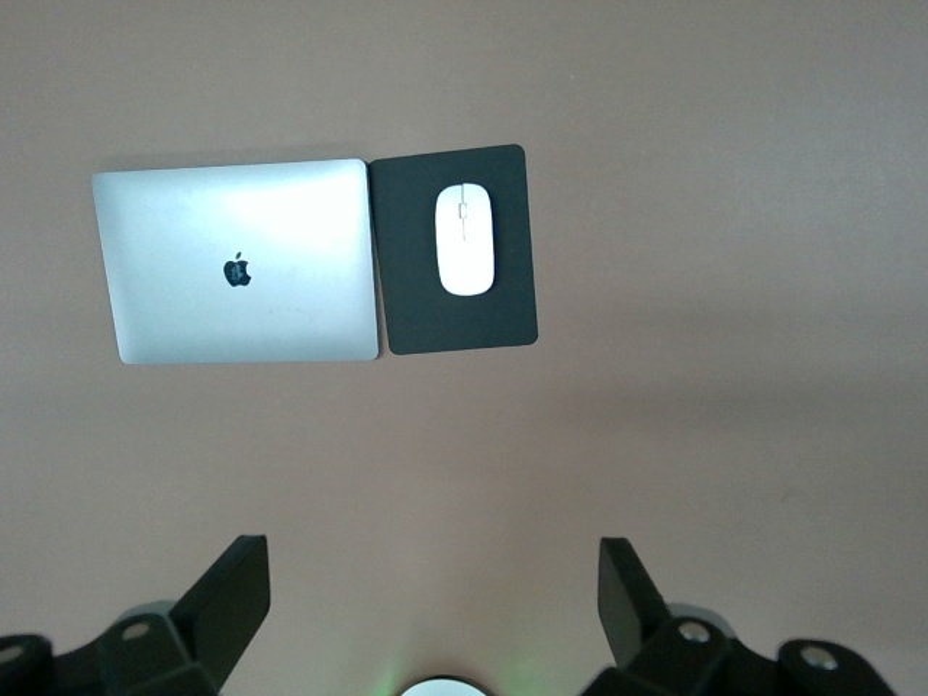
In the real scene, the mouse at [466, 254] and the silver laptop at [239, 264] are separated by 25 cm, point to point.
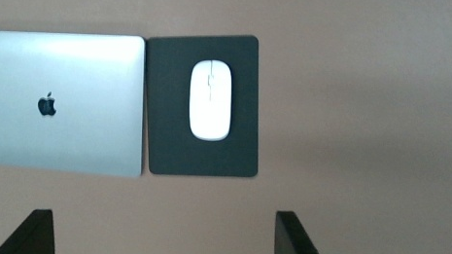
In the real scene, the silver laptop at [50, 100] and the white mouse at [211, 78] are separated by 25 cm, point to point.
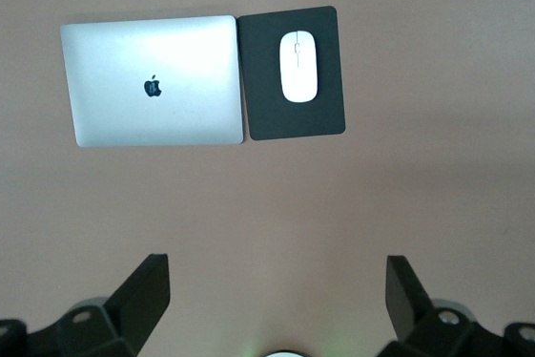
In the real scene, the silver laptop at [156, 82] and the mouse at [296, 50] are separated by 24 cm, point to point.
